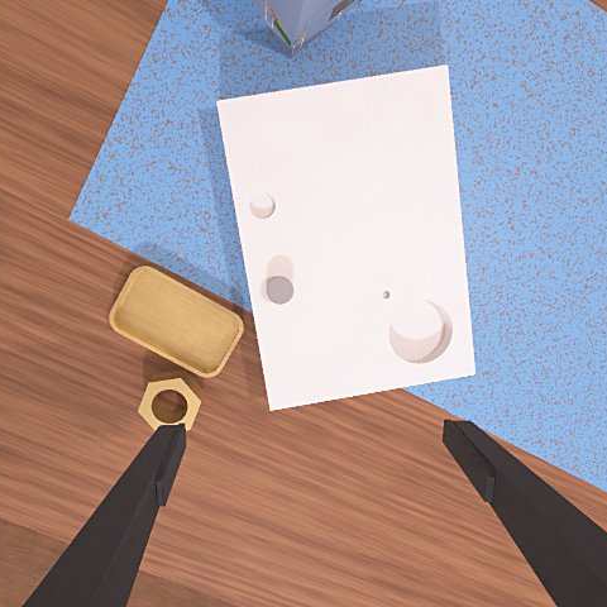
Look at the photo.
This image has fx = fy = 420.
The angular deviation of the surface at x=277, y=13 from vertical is 0 degrees.
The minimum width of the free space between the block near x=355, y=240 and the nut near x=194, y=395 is 39 mm.
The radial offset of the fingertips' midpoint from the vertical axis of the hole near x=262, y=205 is 69 mm.
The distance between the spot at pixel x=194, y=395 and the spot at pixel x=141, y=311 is 58 mm.
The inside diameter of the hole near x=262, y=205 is 14 mm.
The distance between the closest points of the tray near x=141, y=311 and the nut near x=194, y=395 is 4 mm.
